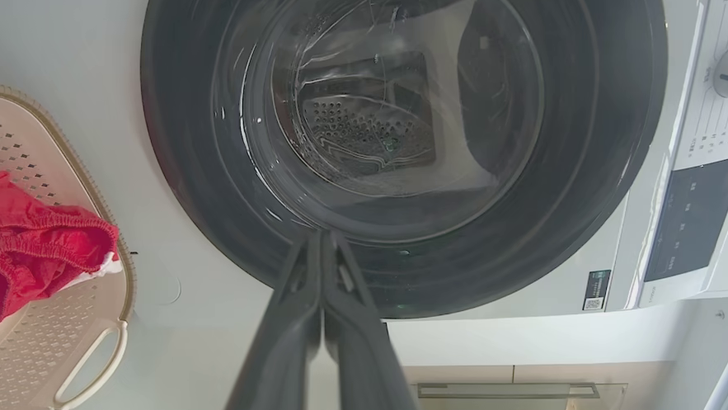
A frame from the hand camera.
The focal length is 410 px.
Measure how much further back the surface at x=399, y=207 is relative to the surface at x=76, y=236. Give it in cm.

14.8 cm more distance.

Find the distance between the surface at x=167, y=62 and the camera. Give it in cm.

Approximately 33.6 cm.

What's the 3D distance the surface at x=167, y=62 to the surface at x=226, y=187, in cm?

They're about 13.5 cm apart.

Tell me the distance between the camera and the surface at x=176, y=132. Give it in cm.

Approximately 36.7 cm.

Next, the distance between the surface at x=114, y=52 and the surface at x=76, y=236. Give it in cm.

Approximately 17.8 cm.

please estimate depth for the surface at x=246, y=126
Give it in cm.

Around 41.7 cm.

More than 30 cm between the camera and the surface at x=226, y=187?

Yes.

